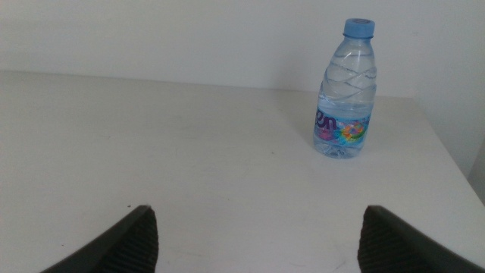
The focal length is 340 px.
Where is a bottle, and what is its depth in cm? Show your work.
Location: (347, 87)
Endpoints: (336, 158), (359, 19)
Size in pixels = √((359 − 336)² + (158 − 19)²) = 141 px
Actual size ≈ 16.6 cm
Depth = focal length × actual size ÷ size in pixels = 340 × 16.6 ÷ 141 = 40.0 cm
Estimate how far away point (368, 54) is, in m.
0.374
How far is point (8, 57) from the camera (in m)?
0.693
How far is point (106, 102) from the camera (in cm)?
57.2
